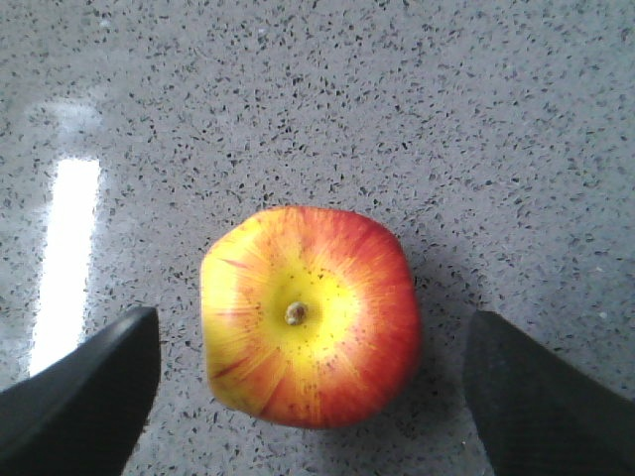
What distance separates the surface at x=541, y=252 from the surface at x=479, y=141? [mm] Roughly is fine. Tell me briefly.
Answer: That's roughly 52 mm.
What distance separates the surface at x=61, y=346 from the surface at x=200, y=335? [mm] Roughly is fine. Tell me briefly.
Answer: That's roughly 54 mm.
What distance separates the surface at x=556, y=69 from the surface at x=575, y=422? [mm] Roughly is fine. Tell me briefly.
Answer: That's roughly 185 mm.
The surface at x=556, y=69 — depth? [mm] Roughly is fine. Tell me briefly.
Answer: Maybe 213 mm.
